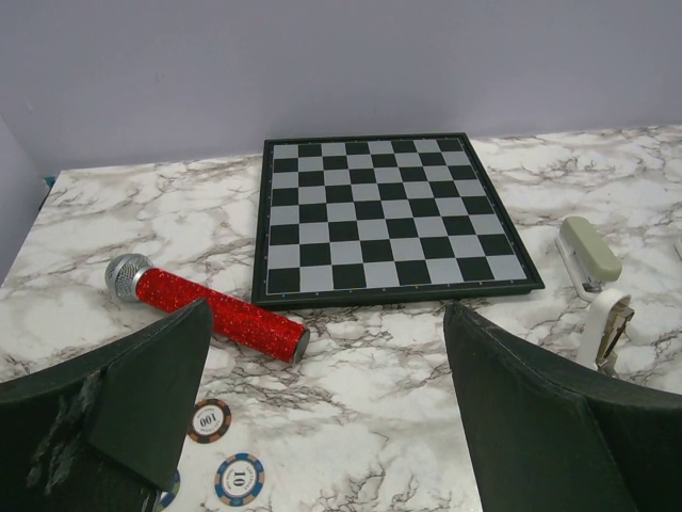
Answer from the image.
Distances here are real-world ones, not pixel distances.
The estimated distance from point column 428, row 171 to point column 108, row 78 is 45.3 cm.
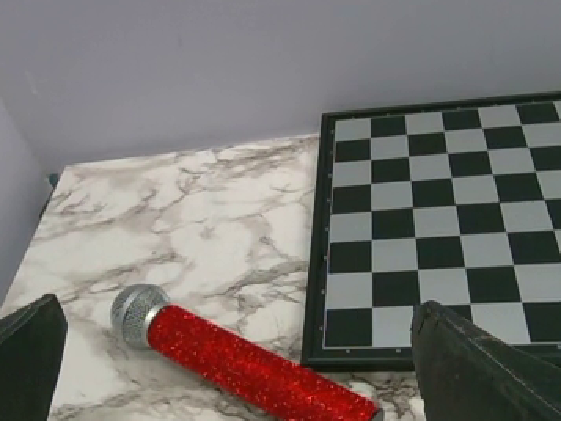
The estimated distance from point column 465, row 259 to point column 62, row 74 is 45.3 cm.
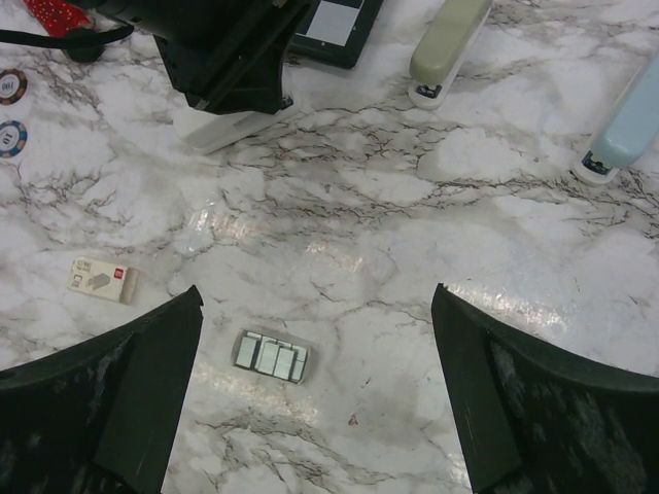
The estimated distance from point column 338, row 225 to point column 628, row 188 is 21.8 cm.
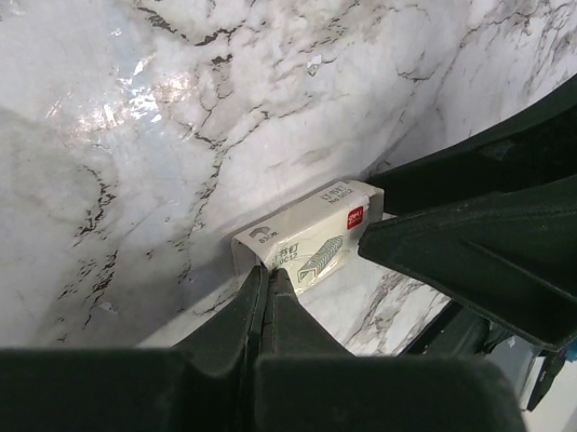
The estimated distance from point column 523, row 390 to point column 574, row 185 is 75.8 cm.
